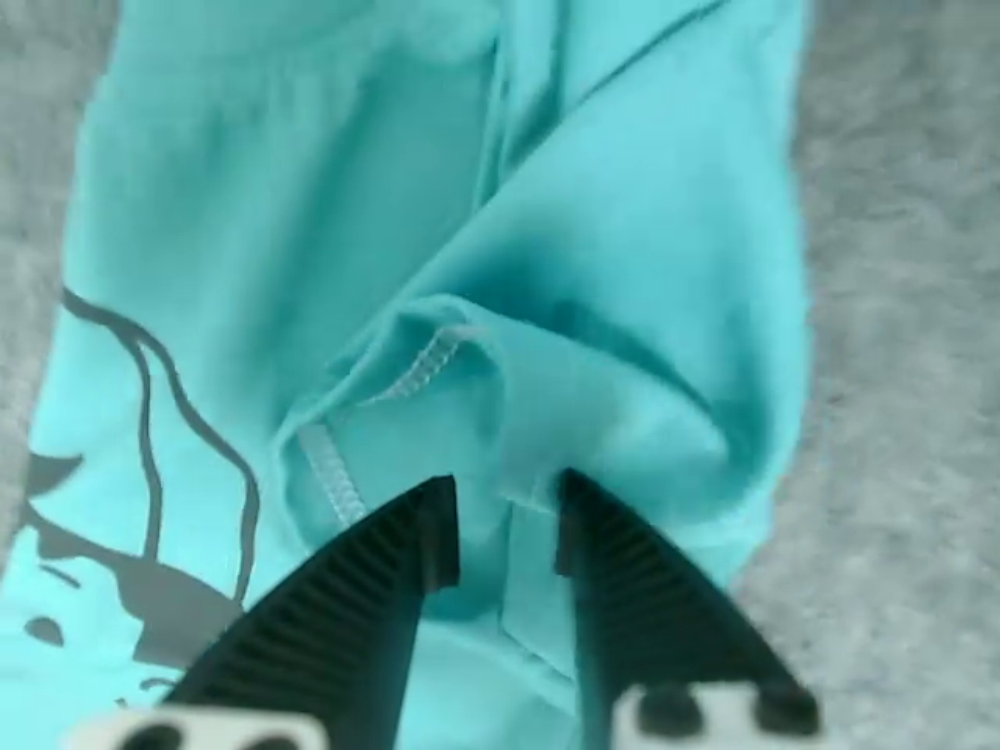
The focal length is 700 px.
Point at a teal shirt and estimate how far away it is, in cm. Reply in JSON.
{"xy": [625, 236], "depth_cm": 10.6}
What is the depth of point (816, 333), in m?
0.141
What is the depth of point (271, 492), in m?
0.139
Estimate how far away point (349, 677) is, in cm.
8.4
